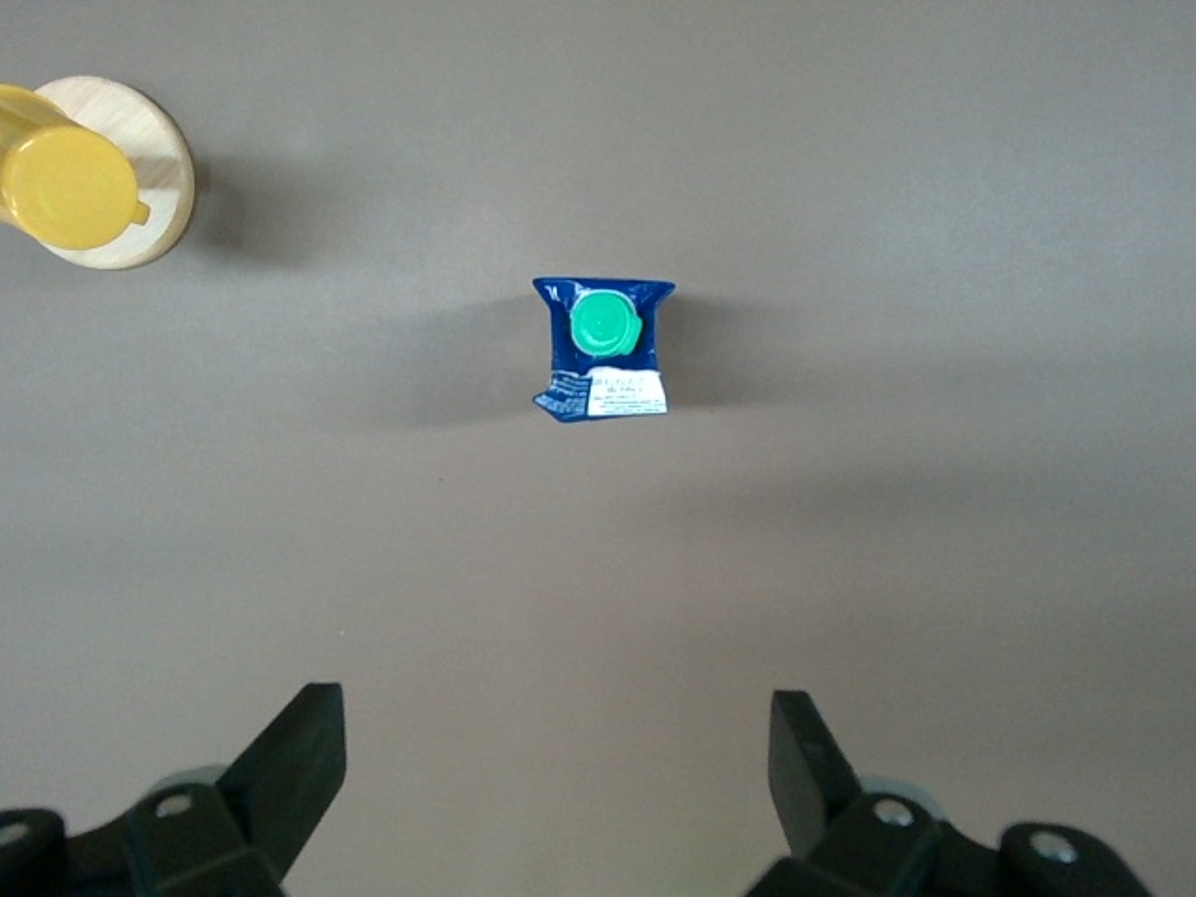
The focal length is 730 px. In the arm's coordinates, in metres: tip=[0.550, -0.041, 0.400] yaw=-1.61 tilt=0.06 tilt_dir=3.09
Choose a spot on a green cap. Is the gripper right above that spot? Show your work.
Green cap: pixel (604, 322)
Spot straight below the gripper: (591, 460)
Error right in the image ~ 0.012 m
Error up in the image ~ 0.098 m
Image right, in the arm's axes = (cos(yaw), sin(yaw)) = (cos(-1.61), sin(-1.61)) = (-0.039, -0.999)
Image up, in the arm's axes = (-sin(yaw), cos(yaw)) = (0.999, -0.039)
Move = error right * image right + error up * image up = 0.012 * (-0.039, -0.999) + 0.098 * (0.999, -0.039) = (0.097, -0.016) m
New position = tip + move = (0.550, -0.041) + (0.097, -0.016) = (0.647, -0.057) m
Distance to move = sqrt(0.097**2 + (-0.016)**2) = 0.098 m
Lined up (within 0.02 m)? 0.098 >= 0.02, so no
